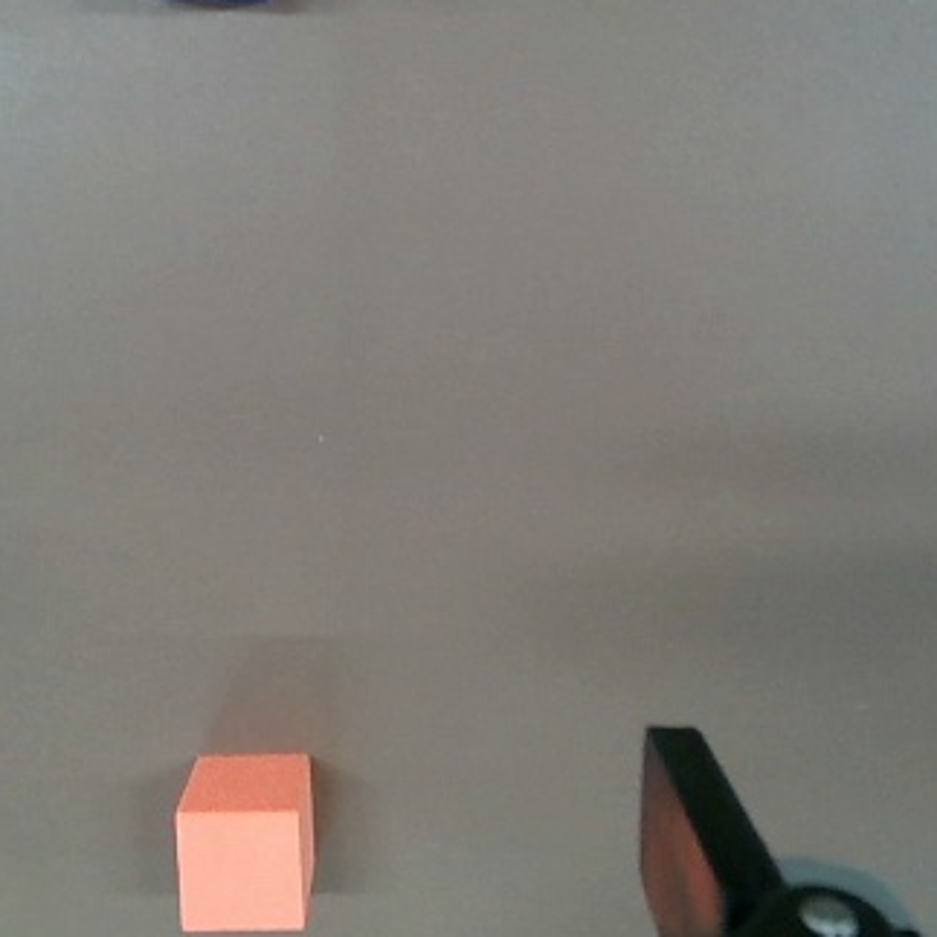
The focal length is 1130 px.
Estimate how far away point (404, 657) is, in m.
0.584
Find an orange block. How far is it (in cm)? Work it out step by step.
Pixel: (245, 813)
Endpoints: (178, 842), (311, 842)
Size in pixels = 311 - 178 = 133 px
Physical size ≈ 6.4 cm
Depth = focal length * physical size / size in pixels = 1130 * 6.4 / 133 = 54.4 cm
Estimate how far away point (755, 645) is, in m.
0.583
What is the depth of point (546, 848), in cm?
59.9
